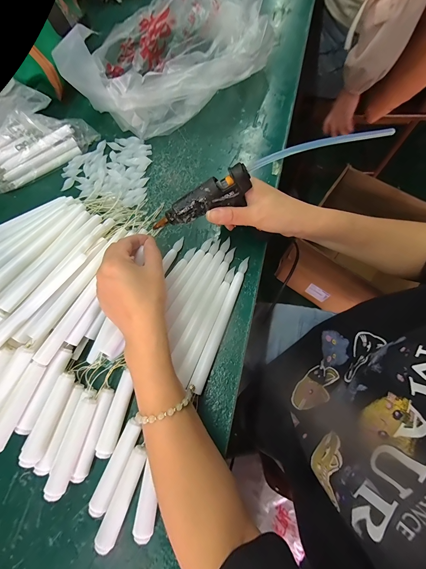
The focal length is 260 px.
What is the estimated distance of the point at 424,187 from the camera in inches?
55.93

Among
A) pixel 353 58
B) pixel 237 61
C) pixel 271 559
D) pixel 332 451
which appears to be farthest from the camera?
pixel 353 58

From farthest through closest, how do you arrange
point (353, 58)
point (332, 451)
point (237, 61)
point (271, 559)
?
point (353, 58)
point (237, 61)
point (332, 451)
point (271, 559)

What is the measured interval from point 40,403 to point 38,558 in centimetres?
15.1

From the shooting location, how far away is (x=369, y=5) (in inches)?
19.80

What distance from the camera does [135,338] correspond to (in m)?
0.241

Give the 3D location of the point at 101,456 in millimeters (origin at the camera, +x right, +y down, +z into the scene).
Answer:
(-117, 181, 279)

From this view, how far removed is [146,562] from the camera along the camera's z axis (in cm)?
26.9

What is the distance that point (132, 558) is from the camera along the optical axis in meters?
0.270

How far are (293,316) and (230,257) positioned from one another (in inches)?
10.32

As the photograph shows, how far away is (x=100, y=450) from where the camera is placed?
0.282 meters

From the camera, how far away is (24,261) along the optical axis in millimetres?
309

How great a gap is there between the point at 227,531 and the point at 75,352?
0.764 ft

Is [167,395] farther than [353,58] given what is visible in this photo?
No

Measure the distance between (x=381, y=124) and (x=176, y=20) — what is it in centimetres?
83.0

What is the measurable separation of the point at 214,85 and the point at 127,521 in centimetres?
55.5

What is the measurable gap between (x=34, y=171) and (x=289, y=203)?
38.6cm

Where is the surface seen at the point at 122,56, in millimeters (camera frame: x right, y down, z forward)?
(-155, -391, 420)

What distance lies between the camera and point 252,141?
39.2cm

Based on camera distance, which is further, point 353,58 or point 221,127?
point 353,58

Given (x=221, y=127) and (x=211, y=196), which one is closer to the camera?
(x=211, y=196)

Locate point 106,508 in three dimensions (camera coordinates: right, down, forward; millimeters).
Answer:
(-109, 228, 274)

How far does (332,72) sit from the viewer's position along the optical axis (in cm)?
75.4
